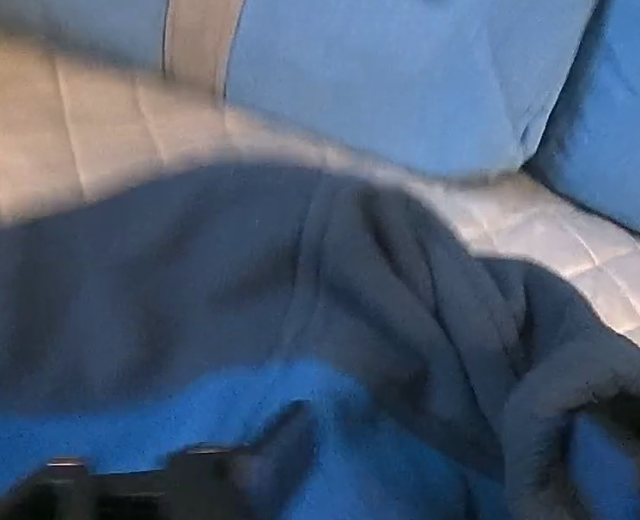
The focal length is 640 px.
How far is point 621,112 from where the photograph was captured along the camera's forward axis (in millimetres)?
312

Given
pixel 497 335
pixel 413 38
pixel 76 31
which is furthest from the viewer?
pixel 76 31

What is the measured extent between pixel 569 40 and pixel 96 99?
0.258 metres

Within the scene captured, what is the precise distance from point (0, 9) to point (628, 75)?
37.5cm

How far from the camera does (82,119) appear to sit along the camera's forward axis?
1.046ft

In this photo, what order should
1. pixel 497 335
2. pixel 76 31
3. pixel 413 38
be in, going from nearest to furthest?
pixel 497 335 < pixel 413 38 < pixel 76 31

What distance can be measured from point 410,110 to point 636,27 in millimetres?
133

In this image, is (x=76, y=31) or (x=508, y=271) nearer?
(x=508, y=271)

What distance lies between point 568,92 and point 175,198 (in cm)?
22.7

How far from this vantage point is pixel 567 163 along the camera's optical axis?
34.3cm

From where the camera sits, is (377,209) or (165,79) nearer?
(377,209)

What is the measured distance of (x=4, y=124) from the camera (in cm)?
30.5

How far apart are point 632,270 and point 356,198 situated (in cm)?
18.8

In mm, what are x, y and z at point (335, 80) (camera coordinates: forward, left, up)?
(323, -6, 93)

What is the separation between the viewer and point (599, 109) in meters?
0.319

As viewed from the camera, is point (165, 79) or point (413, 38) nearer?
point (413, 38)

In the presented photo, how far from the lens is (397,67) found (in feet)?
1.019

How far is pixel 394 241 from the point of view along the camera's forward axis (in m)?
0.213

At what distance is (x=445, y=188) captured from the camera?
0.335 m

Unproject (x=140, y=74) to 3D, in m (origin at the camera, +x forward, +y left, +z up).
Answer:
(0.353, 0.109, 0.107)

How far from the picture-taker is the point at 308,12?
30.5 centimetres

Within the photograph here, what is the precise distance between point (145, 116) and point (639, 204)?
0.280m

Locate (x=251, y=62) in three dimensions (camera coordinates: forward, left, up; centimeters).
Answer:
(33.0, 3.9, 10.5)
